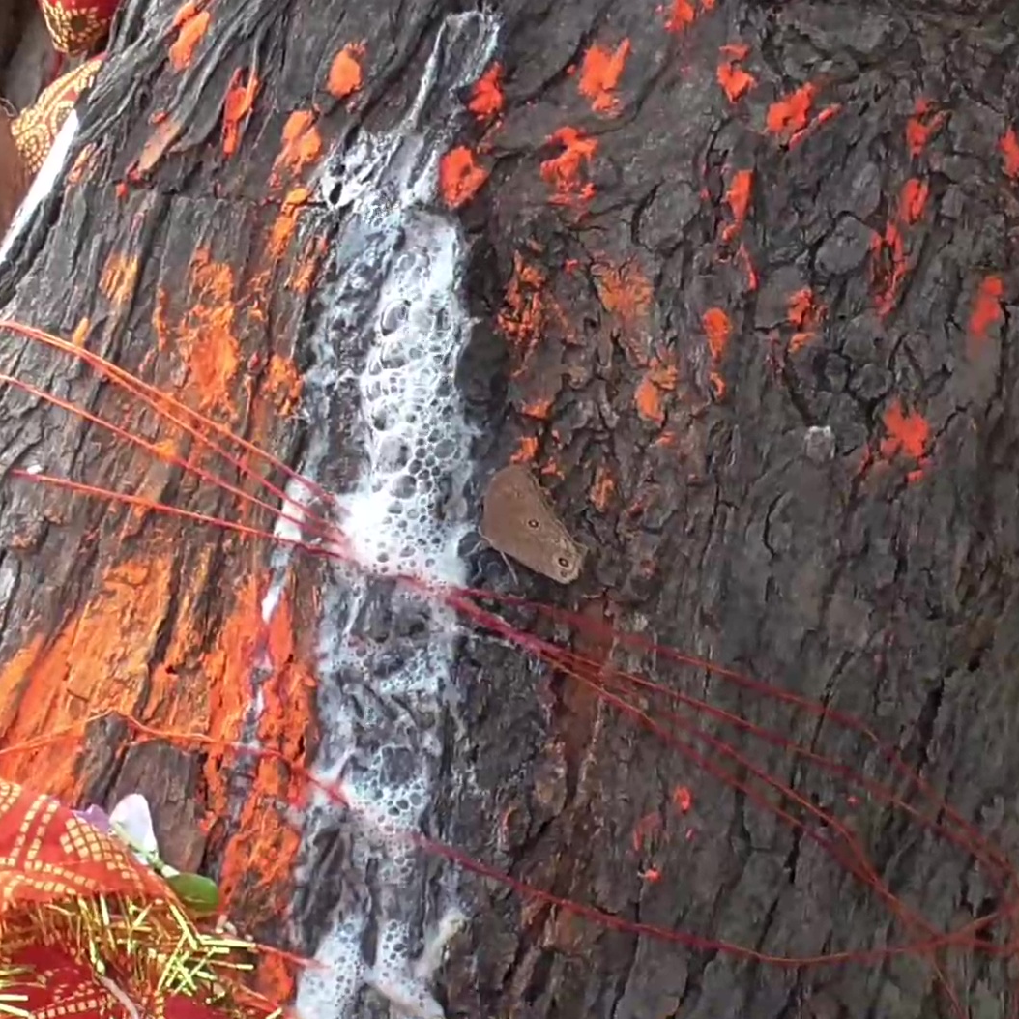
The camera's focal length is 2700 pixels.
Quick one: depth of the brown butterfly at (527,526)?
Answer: That's 30.8in.
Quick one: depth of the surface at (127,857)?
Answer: That's 30.6in.
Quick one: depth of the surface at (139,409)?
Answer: That's 32.1in.
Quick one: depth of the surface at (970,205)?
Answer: That's 31.8in.
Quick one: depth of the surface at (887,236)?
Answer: That's 31.5in.
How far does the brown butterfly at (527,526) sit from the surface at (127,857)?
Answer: Around 5.9in.
